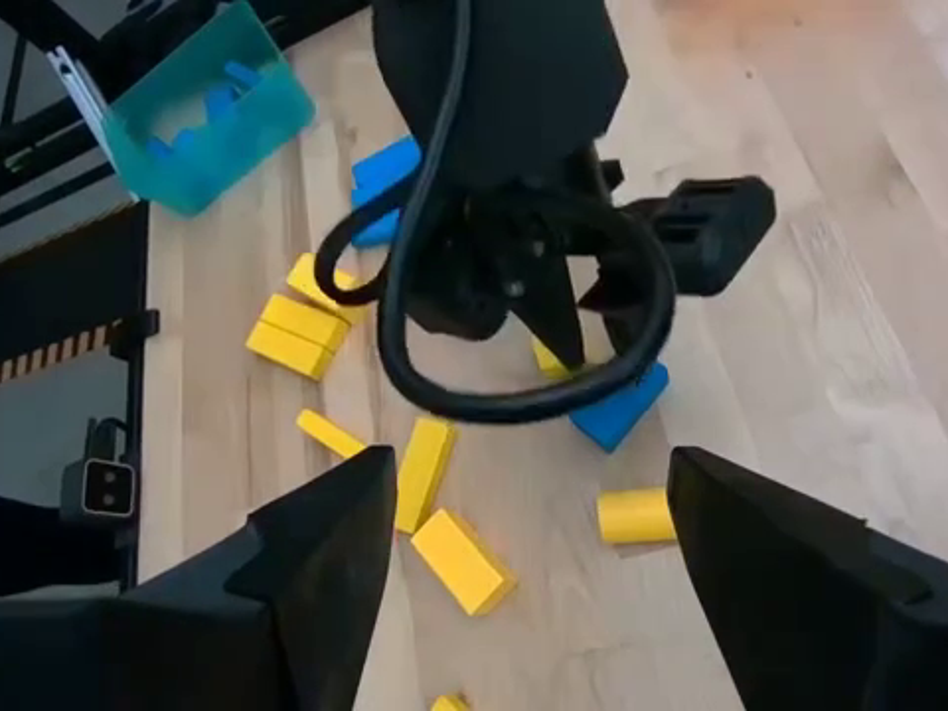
Gripper yanks the short yellow block @ (283, 346) sideways, camera view: which way does it go, left or right?
Right.
If this photo were flipped horizontally, which side of the blue block @ (607, 433) would the short yellow block @ (283, 346) appear on, left or right?
Right.
To approach the blue block @ (607, 433) from its side facing toward the gripper, should you come in from the right or left, in the camera's view?
Left.
